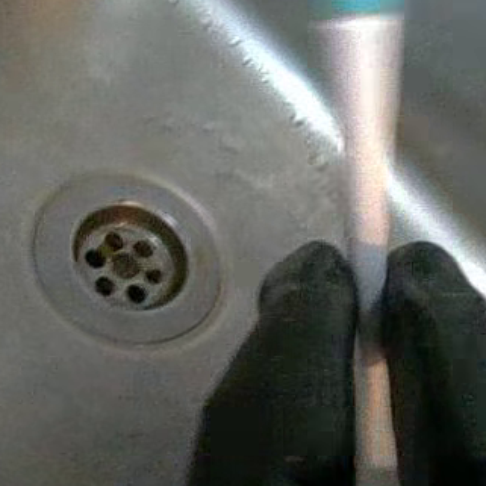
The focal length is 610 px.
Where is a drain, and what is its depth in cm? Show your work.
Pixel: (127, 264)
Edge pixels: (35, 259), (217, 259)
Apparent span = 217 - 35 = 182 px
Actual span ≈ 8.1 cm
Distance from the camera = focal length * actual span / apparent span = 610 * 8.1 / 182 = 27.1 cm
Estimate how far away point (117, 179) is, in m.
0.28
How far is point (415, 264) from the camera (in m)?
0.09
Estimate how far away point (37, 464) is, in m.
0.21
